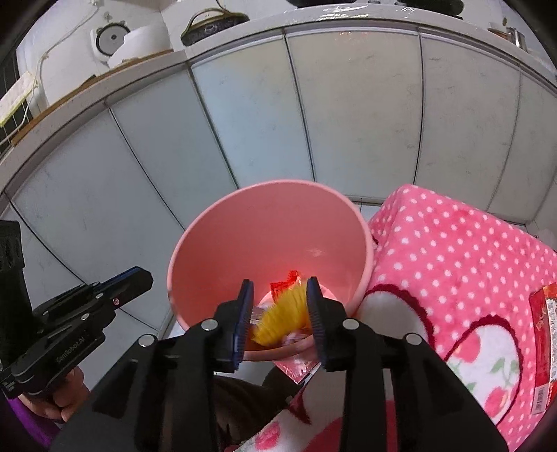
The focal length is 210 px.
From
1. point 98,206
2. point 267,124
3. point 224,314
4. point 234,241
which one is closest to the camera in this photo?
point 224,314

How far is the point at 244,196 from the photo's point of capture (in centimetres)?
29.1

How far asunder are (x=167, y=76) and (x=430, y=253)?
0.815 m

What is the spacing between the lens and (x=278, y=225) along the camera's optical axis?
0.322 m

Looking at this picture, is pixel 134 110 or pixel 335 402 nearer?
pixel 335 402

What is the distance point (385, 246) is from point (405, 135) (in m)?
0.578

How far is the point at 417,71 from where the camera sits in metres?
0.384

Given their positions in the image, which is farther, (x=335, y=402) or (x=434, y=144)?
(x=434, y=144)

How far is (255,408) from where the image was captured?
25.7 centimetres

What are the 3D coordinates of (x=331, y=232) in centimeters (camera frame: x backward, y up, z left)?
(-26.5, -0.4, -6.6)

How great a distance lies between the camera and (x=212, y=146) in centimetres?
80.2

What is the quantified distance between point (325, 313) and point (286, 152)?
760mm

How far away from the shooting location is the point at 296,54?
0.478 m

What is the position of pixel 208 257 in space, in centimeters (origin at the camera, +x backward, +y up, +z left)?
(-27.8, -3.9, 9.7)

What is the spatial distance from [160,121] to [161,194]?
0.240 metres

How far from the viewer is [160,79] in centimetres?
48.6

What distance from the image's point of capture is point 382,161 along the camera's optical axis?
664mm
